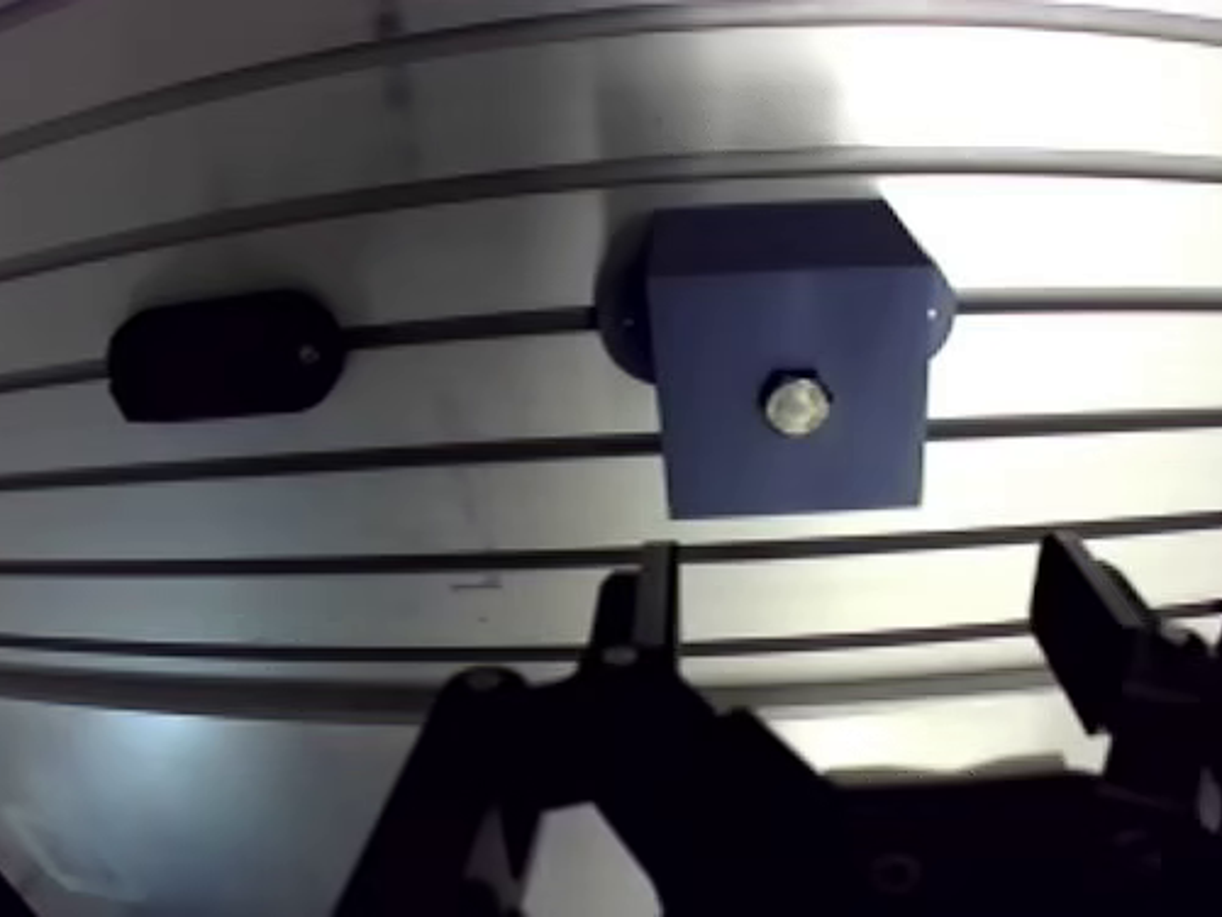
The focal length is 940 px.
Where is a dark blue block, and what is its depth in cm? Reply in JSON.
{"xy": [796, 289], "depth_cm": 23.9}
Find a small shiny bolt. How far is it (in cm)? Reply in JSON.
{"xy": [796, 396], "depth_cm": 25.1}
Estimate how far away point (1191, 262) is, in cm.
30.0
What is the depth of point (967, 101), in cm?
27.6
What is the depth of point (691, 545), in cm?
37.3
